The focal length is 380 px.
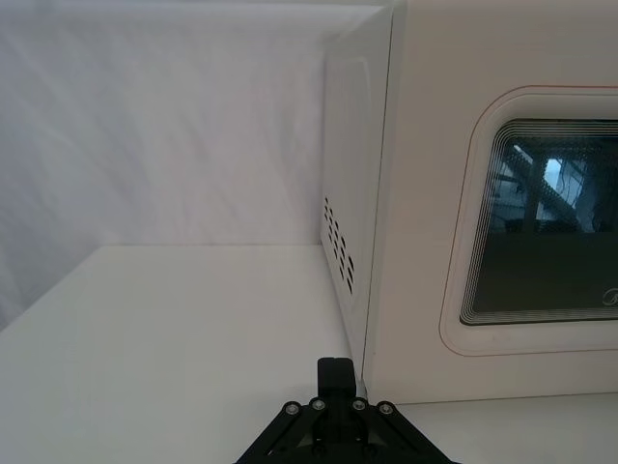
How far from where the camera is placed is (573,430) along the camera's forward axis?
0.241 m

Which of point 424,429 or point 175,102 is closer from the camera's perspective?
point 424,429

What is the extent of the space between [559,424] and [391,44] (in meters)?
0.254

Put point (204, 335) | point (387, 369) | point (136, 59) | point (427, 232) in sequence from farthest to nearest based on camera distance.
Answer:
1. point (136, 59)
2. point (204, 335)
3. point (387, 369)
4. point (427, 232)

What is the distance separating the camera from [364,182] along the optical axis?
23.6 centimetres

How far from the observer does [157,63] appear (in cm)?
42.4

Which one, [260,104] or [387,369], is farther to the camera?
[260,104]

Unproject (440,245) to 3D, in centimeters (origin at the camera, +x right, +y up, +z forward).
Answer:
(6.9, -0.7, 20.6)

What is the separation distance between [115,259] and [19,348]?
16.6 cm

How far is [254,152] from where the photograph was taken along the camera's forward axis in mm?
472

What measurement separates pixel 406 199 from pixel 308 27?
1.032 ft

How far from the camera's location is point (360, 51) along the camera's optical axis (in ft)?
0.805

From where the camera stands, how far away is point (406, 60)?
0.552ft

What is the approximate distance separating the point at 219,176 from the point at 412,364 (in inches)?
13.28

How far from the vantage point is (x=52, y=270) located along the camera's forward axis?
0.512m

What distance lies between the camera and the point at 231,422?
0.255 meters

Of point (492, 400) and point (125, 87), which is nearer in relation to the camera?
point (492, 400)

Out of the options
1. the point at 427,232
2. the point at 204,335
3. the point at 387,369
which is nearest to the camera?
the point at 427,232

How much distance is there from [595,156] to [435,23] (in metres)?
0.115

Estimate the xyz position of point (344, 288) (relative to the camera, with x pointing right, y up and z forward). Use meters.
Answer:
(0.027, -0.047, 0.325)

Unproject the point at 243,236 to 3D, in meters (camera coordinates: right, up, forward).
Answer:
(-0.092, -0.005, 0.513)

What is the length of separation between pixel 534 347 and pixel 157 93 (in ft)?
1.444

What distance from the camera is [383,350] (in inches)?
9.18
